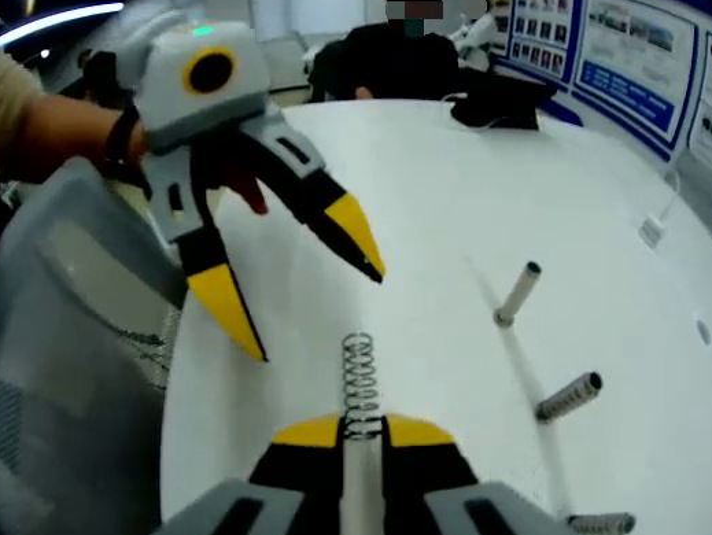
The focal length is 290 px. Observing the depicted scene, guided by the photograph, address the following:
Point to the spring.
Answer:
(357, 382)

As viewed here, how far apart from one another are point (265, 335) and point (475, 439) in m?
0.15

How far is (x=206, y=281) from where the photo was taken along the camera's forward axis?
11.4 centimetres

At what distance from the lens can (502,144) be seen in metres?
0.42

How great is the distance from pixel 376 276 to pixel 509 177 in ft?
1.00

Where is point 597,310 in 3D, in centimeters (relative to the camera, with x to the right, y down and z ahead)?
(22.0, 3.7, 19.3)

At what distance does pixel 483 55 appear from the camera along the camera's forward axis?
5.532 ft

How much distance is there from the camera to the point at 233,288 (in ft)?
0.38

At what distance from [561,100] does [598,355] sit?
3022mm

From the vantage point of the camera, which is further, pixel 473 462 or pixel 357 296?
pixel 357 296

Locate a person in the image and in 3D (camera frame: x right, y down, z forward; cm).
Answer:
(399, 58), at (15.1, -76.0, 83.6)

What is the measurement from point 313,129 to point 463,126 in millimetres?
276

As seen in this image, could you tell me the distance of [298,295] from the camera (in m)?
0.22

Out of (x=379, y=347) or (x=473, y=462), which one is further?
(x=379, y=347)

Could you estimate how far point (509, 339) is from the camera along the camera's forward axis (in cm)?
18.3

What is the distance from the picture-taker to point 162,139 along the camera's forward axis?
118 millimetres

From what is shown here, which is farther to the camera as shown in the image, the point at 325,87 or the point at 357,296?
the point at 325,87

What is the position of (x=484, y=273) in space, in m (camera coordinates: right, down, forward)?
(0.108, 0.004, 0.226)

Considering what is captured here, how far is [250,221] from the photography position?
28.2 centimetres
